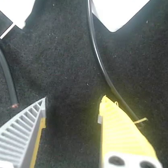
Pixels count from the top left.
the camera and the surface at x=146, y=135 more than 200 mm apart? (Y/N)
N
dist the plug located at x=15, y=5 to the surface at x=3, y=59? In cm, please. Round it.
4
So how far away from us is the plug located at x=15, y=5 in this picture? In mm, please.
108
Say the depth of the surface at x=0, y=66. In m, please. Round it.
0.12
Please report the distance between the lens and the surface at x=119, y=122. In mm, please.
103
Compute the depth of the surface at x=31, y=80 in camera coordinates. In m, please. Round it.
0.13
